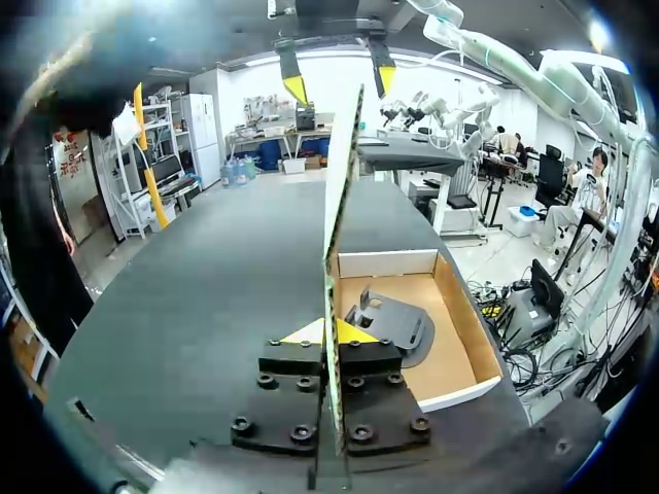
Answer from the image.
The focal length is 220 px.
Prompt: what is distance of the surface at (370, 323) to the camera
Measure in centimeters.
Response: Around 21 centimetres.

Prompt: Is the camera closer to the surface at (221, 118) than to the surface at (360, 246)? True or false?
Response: False.

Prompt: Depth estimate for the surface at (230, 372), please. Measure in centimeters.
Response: Around 18 centimetres.

